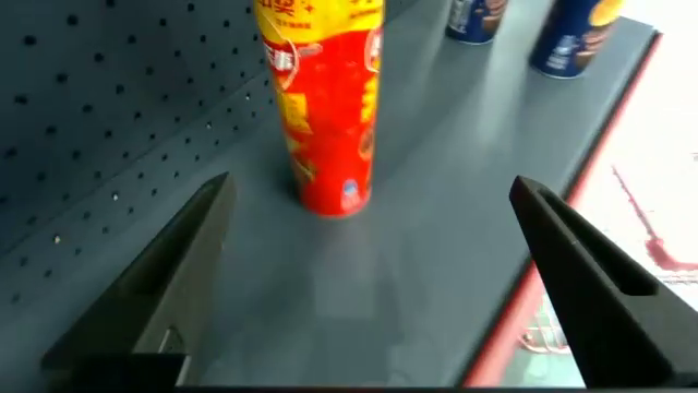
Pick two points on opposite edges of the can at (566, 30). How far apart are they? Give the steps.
Physical size: about 6.2 cm
Edges: (546, 21), (601, 45)
Size in pixels = sqrt((601 - 546)^2 + (45 - 21)^2) = 60 px
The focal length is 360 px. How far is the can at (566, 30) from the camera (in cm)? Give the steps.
Depth = focal length * physical size / size in pixels = 360 * 6.2 / 60 = 37.2 cm
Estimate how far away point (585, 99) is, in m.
0.386
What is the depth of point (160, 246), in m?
0.089
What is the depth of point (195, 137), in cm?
33.2
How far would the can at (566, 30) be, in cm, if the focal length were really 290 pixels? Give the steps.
Depth = focal length * physical size / size in pixels = 290 * 6.2 / 60 = 30.0 cm
